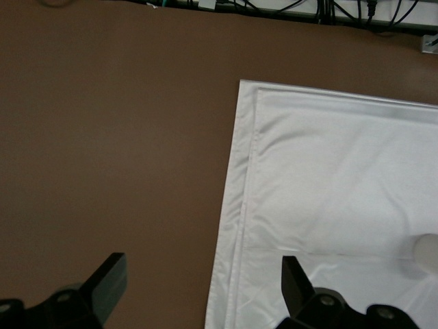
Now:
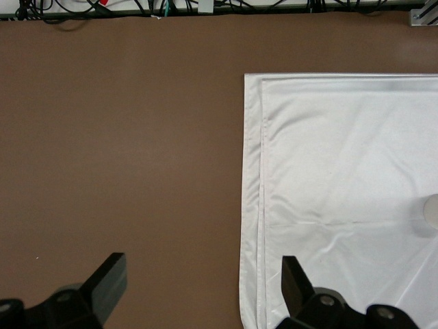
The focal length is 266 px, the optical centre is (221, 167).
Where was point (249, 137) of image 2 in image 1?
[237, 149]
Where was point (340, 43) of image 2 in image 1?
[346, 60]
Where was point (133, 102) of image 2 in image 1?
[115, 95]
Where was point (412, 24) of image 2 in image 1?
[423, 50]
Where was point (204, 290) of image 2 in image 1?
[168, 310]
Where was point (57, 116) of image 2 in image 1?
[28, 99]
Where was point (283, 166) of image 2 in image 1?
[270, 184]
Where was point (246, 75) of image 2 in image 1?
[241, 81]
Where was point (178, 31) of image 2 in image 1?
[175, 24]
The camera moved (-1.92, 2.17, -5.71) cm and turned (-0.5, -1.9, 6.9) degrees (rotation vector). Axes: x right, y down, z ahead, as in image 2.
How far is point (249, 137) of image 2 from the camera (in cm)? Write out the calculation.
Match in image 1: (237, 149)
Lens distortion: small
Corrected for the turn = (237, 149) rotated by (0.5, 1.9, -6.9) degrees = (243, 144)
Shift in y = 144 - 137 = 7 px, too small to triangulate
Estimated depth ≈ 65.3 cm
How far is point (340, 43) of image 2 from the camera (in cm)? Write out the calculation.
Match in image 1: (346, 60)
Lens distortion: small
Corrected for the turn = (346, 60) rotated by (0.5, 1.9, -6.9) degrees = (343, 41)
Shift in x = 343 - 340 = 3 px, too small to triangulate
Estimated depth ≈ 65.1 cm
